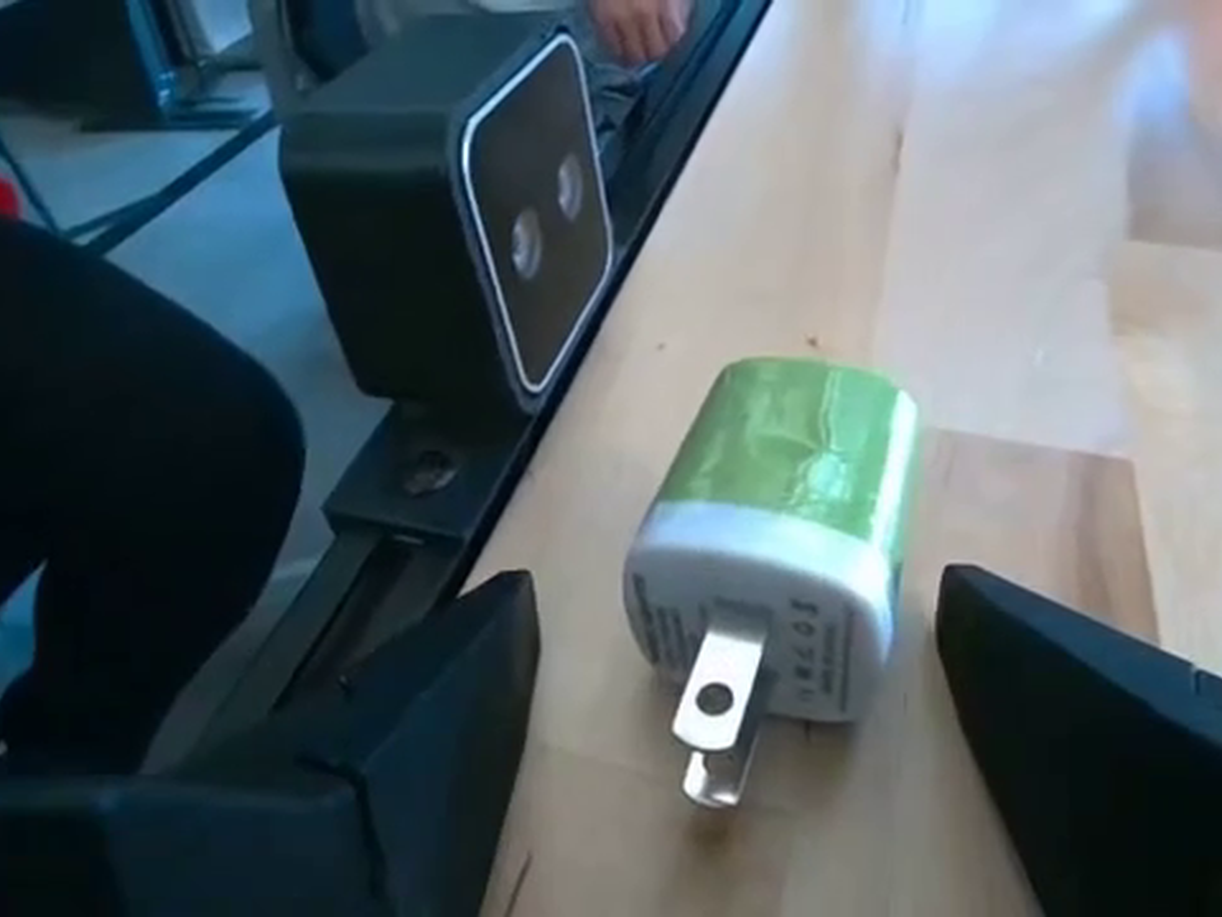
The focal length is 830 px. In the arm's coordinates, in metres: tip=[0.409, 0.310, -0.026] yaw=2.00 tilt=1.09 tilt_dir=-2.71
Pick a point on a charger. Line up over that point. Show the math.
Charger: pixel (765, 561)
Spot straight below the gripper: (756, 599)
Gap right in the image ≈ -0.001 m
Gap up in the image ≈ -0.010 m, ignoring height (the point only appears above the landing spot because of the viewpoint)
Image right, in the arm's axes = (cos(yaw), sin(yaw)) = (cos(2.00), sin(2.00)) = (-0.416, 0.909)
Image up, in the arm's axes = (-sin(yaw), cos(yaw)) = (-0.909, -0.416)
Move = gap right × image right + gap up × image up = -0.001 × (-0.416, 0.909) + (-0.010) × (-0.909, -0.416) = (0.010, 0.003) m
Target = tip + move = (0.409, 0.310) + (0.010, 0.003) = (0.419, 0.313) m
Length of the move = √(0.010² + 0.003²) = 0.010 m
Lined up to begin with (within 0.02 m)? 0.010 < 0.02, so yes
